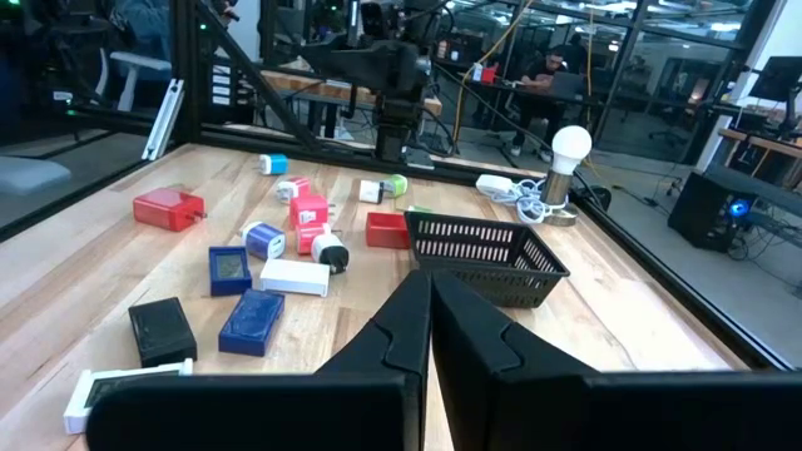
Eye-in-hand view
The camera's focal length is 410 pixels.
Input: What distance is the white box near (291, 276) from the camera at? A rough figure will do.
Output: approximately 15in
Input: Would the blue block near (243, 338) go between two walls 2.4in apart? Yes or no?
Output: yes
